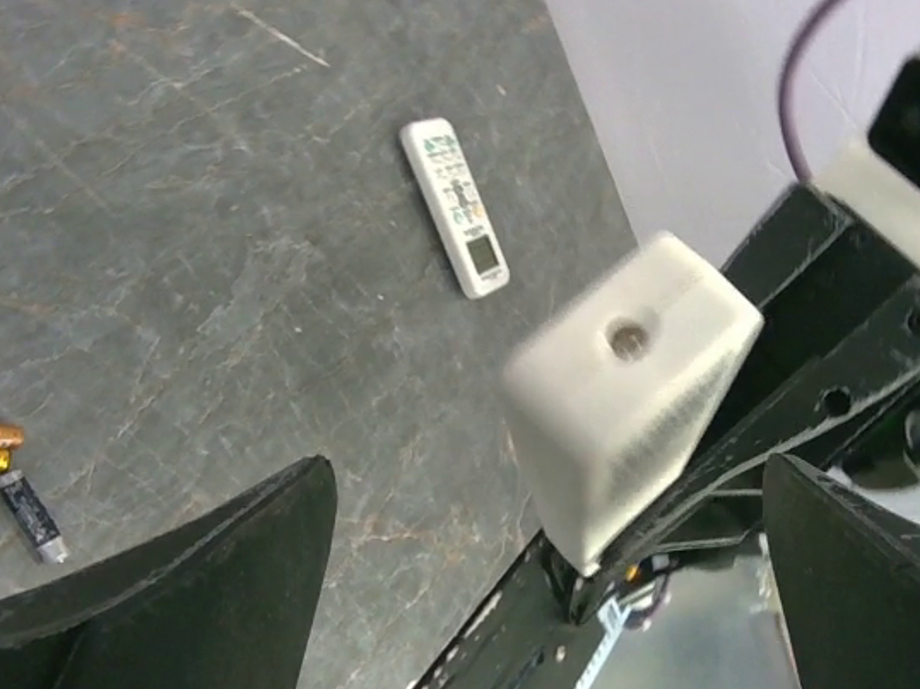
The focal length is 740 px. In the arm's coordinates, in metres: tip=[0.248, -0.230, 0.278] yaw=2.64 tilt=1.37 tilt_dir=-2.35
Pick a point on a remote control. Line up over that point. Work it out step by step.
Remote control: pixel (455, 207)
Spot straight below the gripper: (37, 557)
Offset right in the image ≈ 0.209 m
Offset up in the image ≈ 0.263 m
Image right, in the arm's axes = (cos(yaw), sin(yaw)) = (cos(2.64), sin(2.64)) = (-0.877, 0.481)
Image up, in the arm's axes = (-sin(yaw), cos(yaw)) = (-0.481, -0.877)
Move = offset right × image right + offset up × image up = 0.209 × (-0.877, 0.481) + 0.263 × (-0.481, -0.877) = (-0.310, -0.130) m
Target = tip + move = (0.248, -0.230) + (-0.310, -0.130) = (-0.062, -0.360) m
Distance to move = √((-0.310)² + (-0.130)²) = 0.336 m
Already lined up (within 0.02 m)? 0.336 ≥ 0.02, so no
